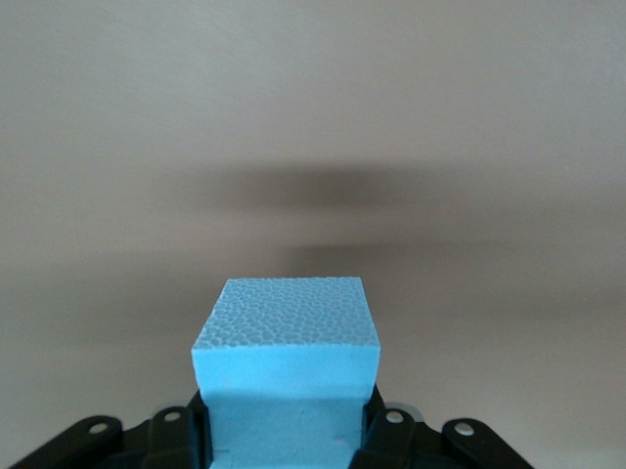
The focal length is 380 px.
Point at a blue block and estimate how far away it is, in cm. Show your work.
Pixel: (286, 352)
Endpoints: (196, 373), (376, 373)
Apparent span = 376 − 196 = 180 px
Real span ≈ 5.7 cm
Distance from the camera = focal length × real span ÷ apparent span = 380 × 5.7 ÷ 180 = 12.0 cm
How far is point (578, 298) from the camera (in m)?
0.322
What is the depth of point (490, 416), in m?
0.358
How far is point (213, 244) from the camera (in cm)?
27.4
